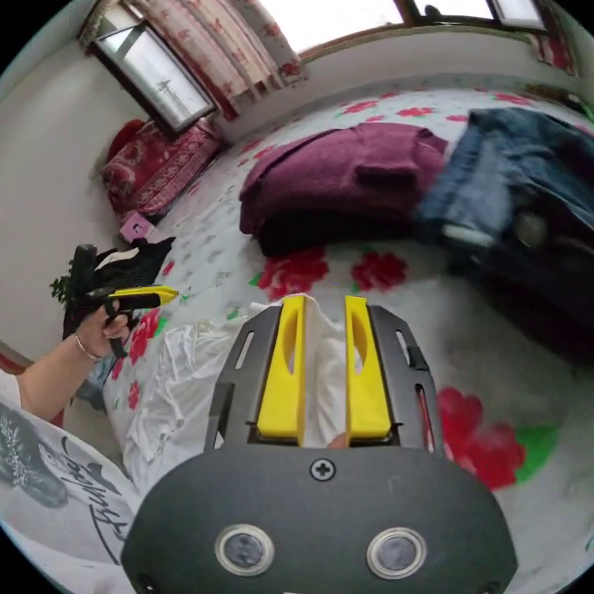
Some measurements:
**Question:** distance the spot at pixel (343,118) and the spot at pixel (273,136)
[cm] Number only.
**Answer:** 59.2

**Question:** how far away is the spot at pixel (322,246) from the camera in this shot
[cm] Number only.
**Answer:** 45.3

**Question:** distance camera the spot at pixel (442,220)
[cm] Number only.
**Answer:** 18.8

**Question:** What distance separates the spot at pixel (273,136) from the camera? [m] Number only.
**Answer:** 1.317

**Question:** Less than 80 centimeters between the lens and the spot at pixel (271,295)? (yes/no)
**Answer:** Yes

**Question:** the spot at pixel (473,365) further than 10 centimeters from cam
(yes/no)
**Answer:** Yes

